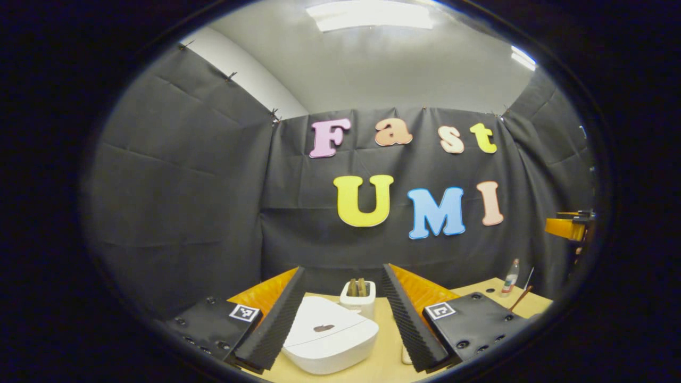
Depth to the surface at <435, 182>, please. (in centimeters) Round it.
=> 88 cm
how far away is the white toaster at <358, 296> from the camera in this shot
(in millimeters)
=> 549 mm
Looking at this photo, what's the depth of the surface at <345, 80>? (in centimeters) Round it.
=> 229 cm
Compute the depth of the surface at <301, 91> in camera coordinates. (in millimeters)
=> 2615 mm
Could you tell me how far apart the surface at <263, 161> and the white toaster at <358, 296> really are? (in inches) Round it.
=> 46 in
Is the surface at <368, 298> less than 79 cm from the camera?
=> yes
